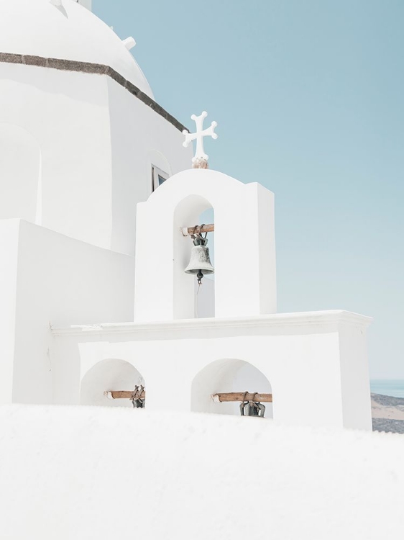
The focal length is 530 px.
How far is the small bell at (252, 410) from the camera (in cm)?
509.4
